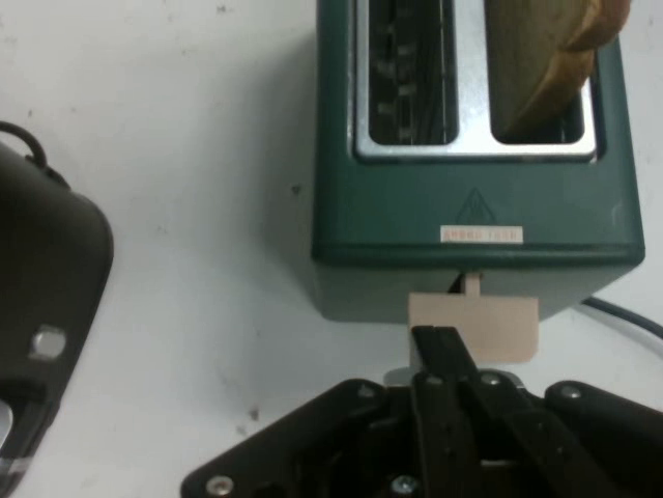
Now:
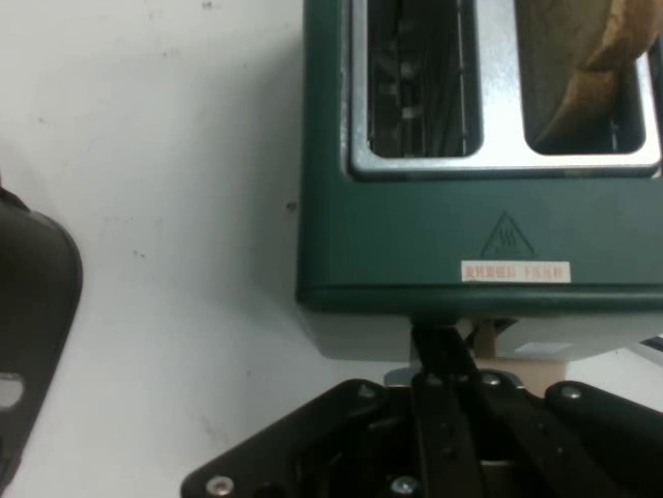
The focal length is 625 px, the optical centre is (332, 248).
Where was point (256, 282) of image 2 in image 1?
[265, 254]
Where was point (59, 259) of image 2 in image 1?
[93, 232]
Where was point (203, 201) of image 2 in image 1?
[219, 183]
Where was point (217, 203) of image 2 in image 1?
[230, 185]
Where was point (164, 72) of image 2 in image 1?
[183, 68]
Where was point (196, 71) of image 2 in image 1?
[212, 68]
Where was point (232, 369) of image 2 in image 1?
[245, 328]
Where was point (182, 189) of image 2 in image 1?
[200, 172]
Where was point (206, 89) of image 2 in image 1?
[221, 85]
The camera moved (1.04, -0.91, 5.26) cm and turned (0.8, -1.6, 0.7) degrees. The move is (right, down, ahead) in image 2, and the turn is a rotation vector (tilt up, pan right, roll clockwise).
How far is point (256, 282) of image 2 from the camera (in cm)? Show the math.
In image 1: (265, 254)
Lens distortion: small
With the camera's turn undone = (265, 254) rotated by (-0.8, 1.6, -0.7) degrees = (283, 263)
Parallax in x = 283 - 256 = 27 px
Pixels from centre = 283 - 332 = -49 px
Depth = (focal length * move right - pixels from centre * move ahead) / parallax = (625 * 1.04 - (-49) * 5.26) / 27 = (650 - (-257.74)) / 27 = 907.74 / 27 = 33.6 cm
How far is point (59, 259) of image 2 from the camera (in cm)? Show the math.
In image 1: (93, 232)
Lens distortion: small
With the camera's turn undone = (93, 232) rotated by (-0.8, 1.6, -0.7) degrees = (113, 244)
Parallax in x = 113 - 59 = 54 px
Pixels from centre = 113 - 332 = -219 px
Depth = (focal length * move right - pixels from centre * move ahead) / parallax = (625 * 1.04 - (-219) * 5.26) / 54 = (650 - (-1151.94)) / 54 = 1801.94 / 54 = 33.4 cm
